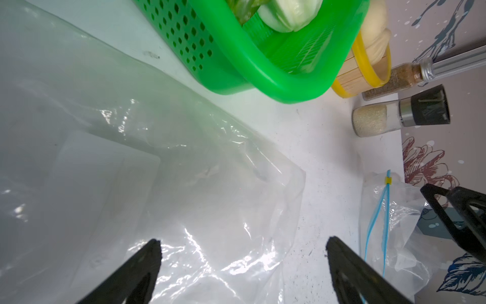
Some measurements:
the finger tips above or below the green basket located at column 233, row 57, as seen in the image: below
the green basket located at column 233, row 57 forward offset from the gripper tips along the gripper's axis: 3 cm
